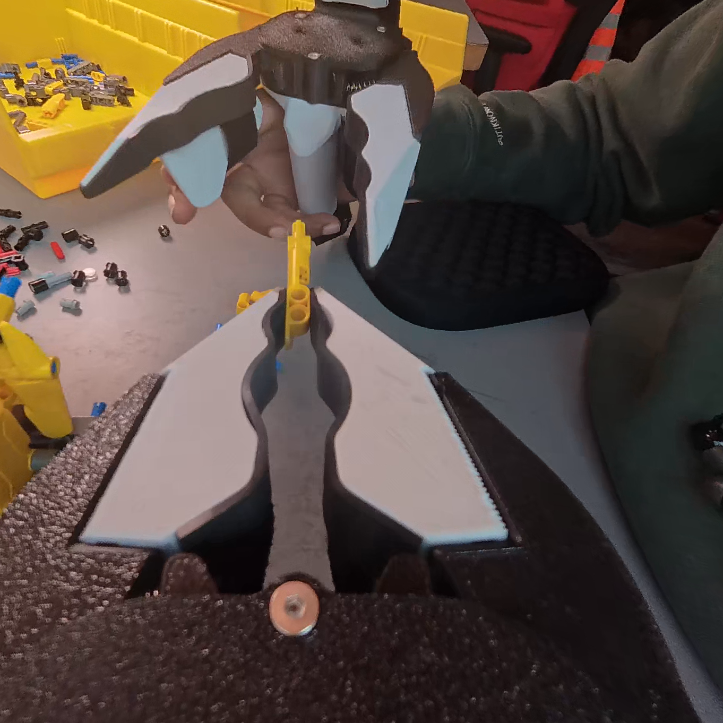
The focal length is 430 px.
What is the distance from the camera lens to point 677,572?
0.198 m

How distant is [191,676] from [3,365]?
0.109 m

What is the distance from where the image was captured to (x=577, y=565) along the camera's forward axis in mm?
67

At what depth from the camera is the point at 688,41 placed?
28.7 centimetres

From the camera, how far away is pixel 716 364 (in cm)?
20.8

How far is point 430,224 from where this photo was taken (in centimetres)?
32.5

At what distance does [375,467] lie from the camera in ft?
0.253

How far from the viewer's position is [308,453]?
8.12 inches

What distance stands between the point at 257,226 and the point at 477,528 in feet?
0.696

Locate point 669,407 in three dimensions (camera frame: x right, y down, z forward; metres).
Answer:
(0.138, 0.020, 0.219)

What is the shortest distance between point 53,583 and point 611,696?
0.229 feet

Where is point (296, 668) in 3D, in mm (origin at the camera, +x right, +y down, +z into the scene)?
(-8, 34, 49)

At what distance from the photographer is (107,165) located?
0.153 meters

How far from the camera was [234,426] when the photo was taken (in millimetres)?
81

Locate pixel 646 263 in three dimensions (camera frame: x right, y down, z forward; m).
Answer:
(0.230, -0.083, 0.385)

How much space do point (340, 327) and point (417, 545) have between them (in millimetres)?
61

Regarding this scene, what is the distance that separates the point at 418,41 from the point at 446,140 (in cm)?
27.4

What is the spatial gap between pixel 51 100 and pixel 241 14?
0.648 ft
